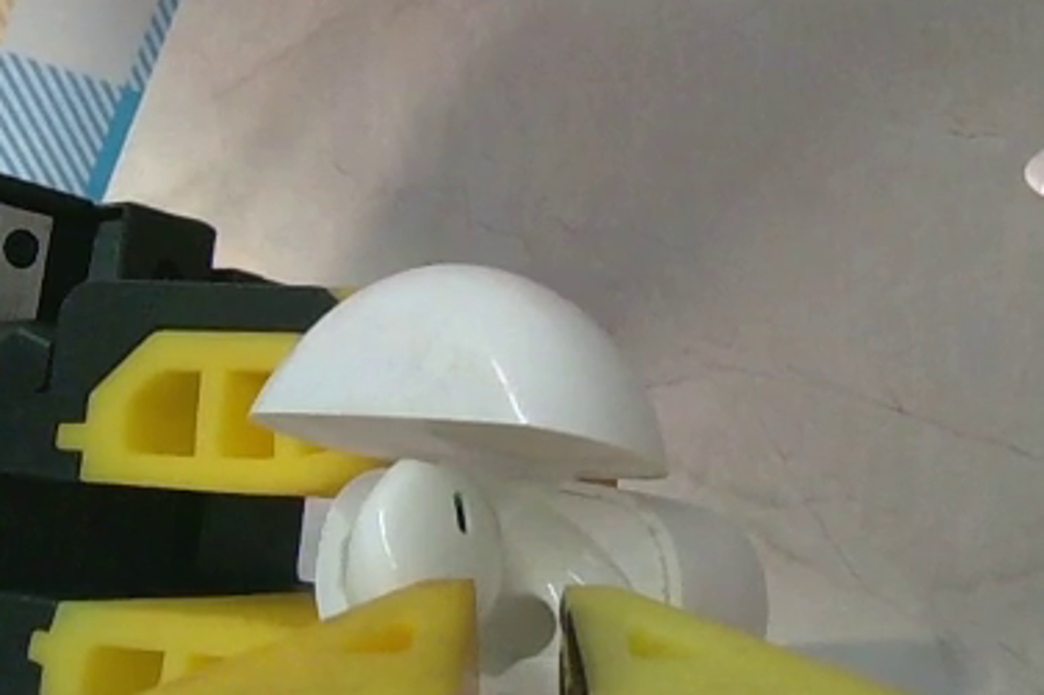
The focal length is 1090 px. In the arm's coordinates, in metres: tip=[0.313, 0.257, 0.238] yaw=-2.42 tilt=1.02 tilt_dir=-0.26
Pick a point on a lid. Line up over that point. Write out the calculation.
Lid: at (463, 377)
Where the gripper would land: (569, 636)
Error right in the image ≈ 0.000 m
Error up in the image ≈ 0.021 m
Image right, in the arm's axes = (cos(yaw), sin(yaw)) = (cos(-2.42), sin(-2.42)) = (-0.751, -0.661)
Image up, in the arm's axes = (-sin(yaw), cos(yaw)) = (0.661, -0.751)
Move = error right * image right + error up * image up = 0.000 * (-0.751, -0.661) + 0.021 * (0.661, -0.751) = (0.014, -0.016) m
Goal = tip + move = (0.313, 0.257) + (0.014, -0.016) = (0.327, 0.241) m
Length of the move = sqrt(0.014^2 + (-0.016)^2) = 0.021 m
Already lined up (within 0.02 m)? 0.021 >= 0.02, so no
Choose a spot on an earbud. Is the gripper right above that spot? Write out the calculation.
Earbud: at (422, 533)
Where the gripper would land: (569, 636)
Error right in the image ≈ -0.010 m
Error up in the image ≈ 0.009 m
Image right, in the arm's axes = (cos(yaw), sin(yaw)) = (cos(-2.42), sin(-2.42)) = (-0.751, -0.661)
Image up, in the arm's axes = (-sin(yaw), cos(yaw)) = (0.661, -0.751)
Move = error right * image right + error up * image up = -0.010 * (-0.751, -0.661) + 0.009 * (0.661, -0.751) = (0.013, 0.000) m
Goal = tip + move = (0.313, 0.257) + (0.013, 0.000) = (0.326, 0.257) m
Length of the move = sqrt(0.013^2 + 0.000^2) = 0.013 m
Lined up (within 0.02 m)? 0.013 < 0.02, so yes
